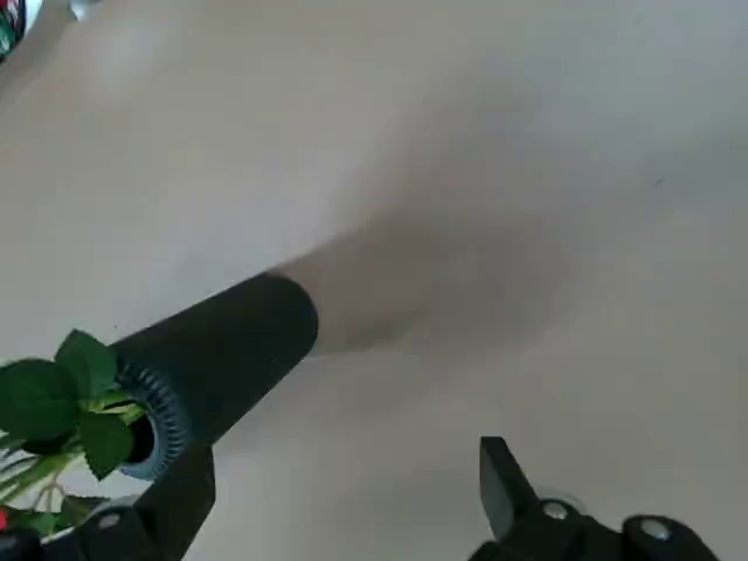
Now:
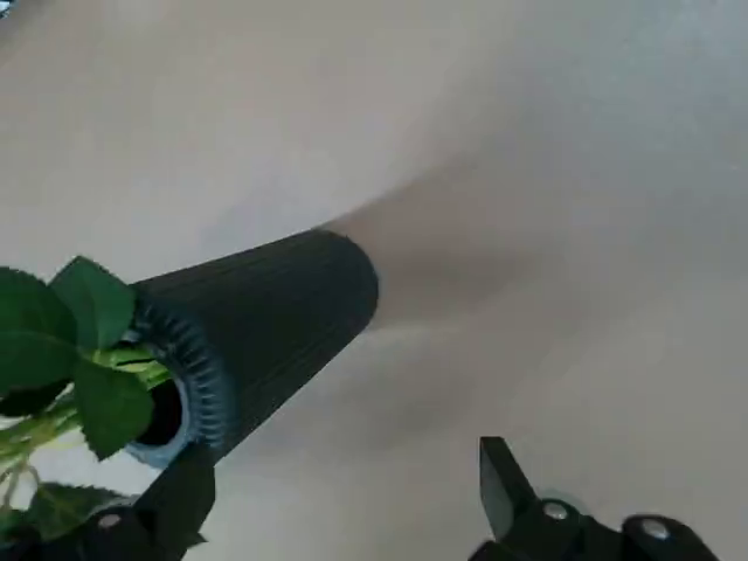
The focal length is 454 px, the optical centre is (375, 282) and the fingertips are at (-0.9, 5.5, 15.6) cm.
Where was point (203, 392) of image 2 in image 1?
[169, 425]
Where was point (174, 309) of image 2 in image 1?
[148, 364]
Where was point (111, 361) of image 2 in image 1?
[101, 406]
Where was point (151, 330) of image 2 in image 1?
[130, 381]
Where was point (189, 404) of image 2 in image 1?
[159, 434]
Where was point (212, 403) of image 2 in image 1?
[175, 433]
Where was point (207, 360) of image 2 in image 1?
[171, 402]
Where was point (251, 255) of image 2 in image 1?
[208, 306]
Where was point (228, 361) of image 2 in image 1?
[187, 401]
